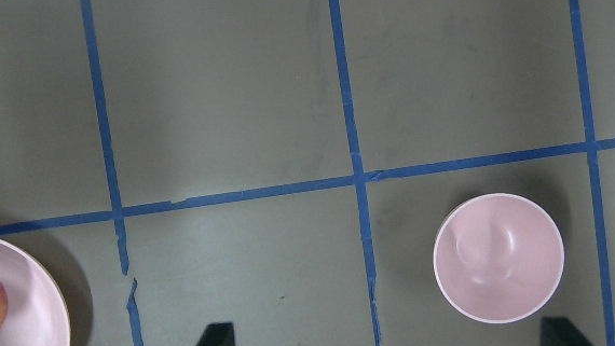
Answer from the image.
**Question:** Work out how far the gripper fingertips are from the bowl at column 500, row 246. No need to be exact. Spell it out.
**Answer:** thirty-seven centimetres

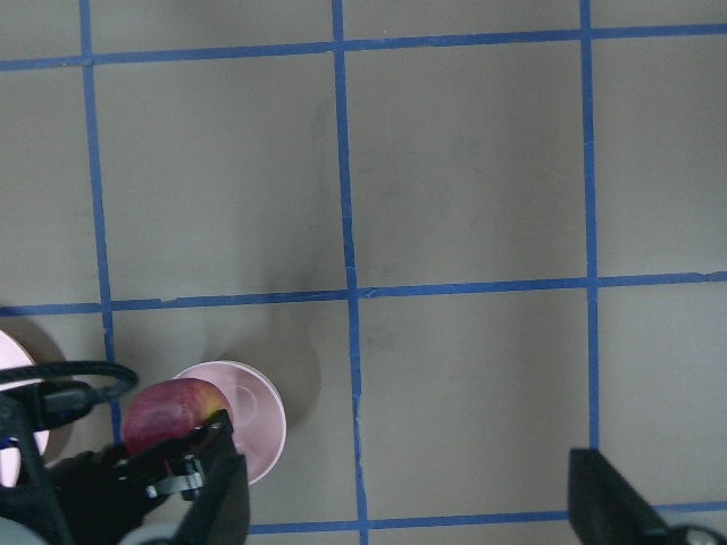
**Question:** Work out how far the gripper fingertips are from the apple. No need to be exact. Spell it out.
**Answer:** twenty-nine centimetres

